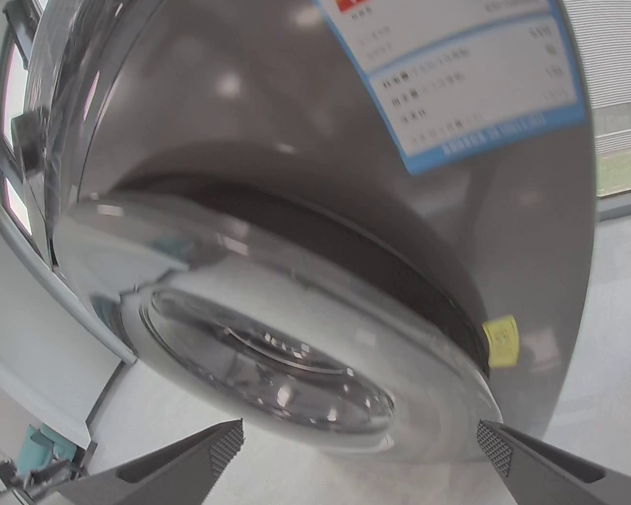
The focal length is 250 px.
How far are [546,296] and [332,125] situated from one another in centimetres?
12.3

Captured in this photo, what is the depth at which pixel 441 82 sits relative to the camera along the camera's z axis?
0.064 metres

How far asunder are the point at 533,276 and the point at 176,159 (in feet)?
0.578

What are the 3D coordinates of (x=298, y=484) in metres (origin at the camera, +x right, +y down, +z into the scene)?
(-0.074, 0.639, 0.523)

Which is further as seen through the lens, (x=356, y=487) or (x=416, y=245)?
(x=356, y=487)

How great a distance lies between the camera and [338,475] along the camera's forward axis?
490 mm

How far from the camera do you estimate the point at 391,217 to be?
0.100 meters

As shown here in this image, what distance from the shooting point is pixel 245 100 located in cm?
8.8

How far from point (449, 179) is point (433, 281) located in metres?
0.052

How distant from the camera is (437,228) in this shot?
94mm

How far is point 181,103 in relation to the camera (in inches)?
3.77

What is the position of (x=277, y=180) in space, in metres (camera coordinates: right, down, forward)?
(-0.016, -0.031, 0.107)

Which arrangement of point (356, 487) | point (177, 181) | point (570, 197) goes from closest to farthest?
point (570, 197) → point (177, 181) → point (356, 487)

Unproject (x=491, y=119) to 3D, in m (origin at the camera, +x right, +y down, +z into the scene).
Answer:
(0.053, -0.044, 0.064)

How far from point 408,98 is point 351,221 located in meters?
0.053

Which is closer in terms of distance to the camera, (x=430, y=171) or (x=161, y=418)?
(x=430, y=171)

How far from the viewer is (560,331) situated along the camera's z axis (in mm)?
95

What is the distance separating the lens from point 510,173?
71mm

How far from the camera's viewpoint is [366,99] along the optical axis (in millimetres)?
75

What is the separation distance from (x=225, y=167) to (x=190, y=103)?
0.102 ft

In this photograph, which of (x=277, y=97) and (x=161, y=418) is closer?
(x=277, y=97)

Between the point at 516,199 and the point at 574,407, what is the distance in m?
0.602

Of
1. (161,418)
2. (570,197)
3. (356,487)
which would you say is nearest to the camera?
(570,197)
